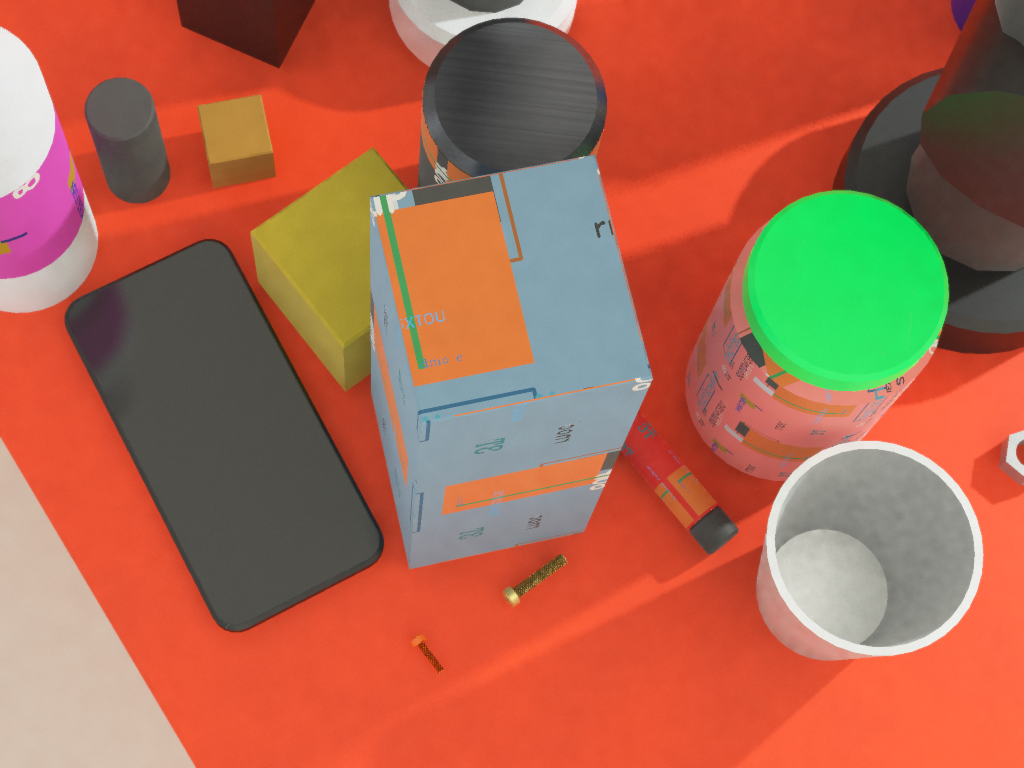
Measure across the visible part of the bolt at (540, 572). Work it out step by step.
Physical size ≈ 2.8 cm
Edges: (506, 600), (561, 555)
Size in pixels = √((561 − 506)² + (600 − 555)²) = 71 px
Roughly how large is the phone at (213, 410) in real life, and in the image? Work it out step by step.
Physical size ≈ 15.0 cm
Edges: (141, 268), (309, 598)
Size in pixels = √((309 − 141)² + (598 − 268)²) = 370 px
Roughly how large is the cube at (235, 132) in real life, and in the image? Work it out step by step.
Physical size ≈ 3.4 cm
Edges: (229, 100), (245, 182)
Size in pixels = √((245 − 229)² + (182 − 100)²) = 84 px
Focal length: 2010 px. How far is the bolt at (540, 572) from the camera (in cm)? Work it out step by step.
Distance = focal length × physical size / size in pixels = 2010 × 2.8 / 71 = 79.3 cm
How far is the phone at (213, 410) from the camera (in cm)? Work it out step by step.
Distance = focal length × physical size / size in pixels = 2010 × 15.0 / 370 = 81.5 cm
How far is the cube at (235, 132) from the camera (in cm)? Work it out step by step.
Distance = focal length × physical size / size in pixels = 2010 × 3.4 / 84 = 81.4 cm
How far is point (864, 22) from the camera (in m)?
0.867
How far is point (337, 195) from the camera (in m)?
0.765
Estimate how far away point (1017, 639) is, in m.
0.792
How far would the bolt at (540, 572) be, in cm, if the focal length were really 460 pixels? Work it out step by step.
Distance = focal length × physical size / size in pixels = 460 × 2.8 / 71 = 18.1 cm
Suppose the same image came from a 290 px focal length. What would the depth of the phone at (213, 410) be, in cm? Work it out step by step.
Distance = focal length × physical size / size in pixels = 290 × 15.0 / 370 = 11.8 cm
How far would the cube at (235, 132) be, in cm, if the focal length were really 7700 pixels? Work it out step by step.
Distance = focal length × physical size / size in pixels = 7700 × 3.4 / 84 = 311.7 cm
